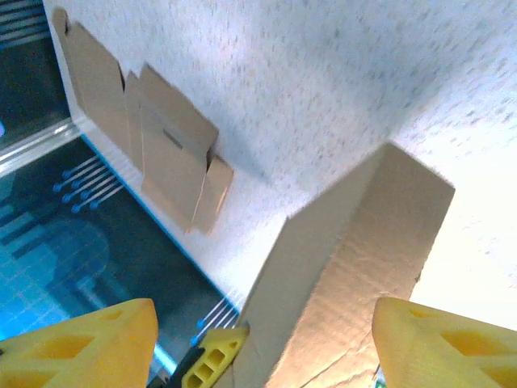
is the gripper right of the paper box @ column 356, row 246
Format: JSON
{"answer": false}
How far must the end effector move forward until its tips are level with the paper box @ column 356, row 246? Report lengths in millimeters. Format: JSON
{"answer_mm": 40}
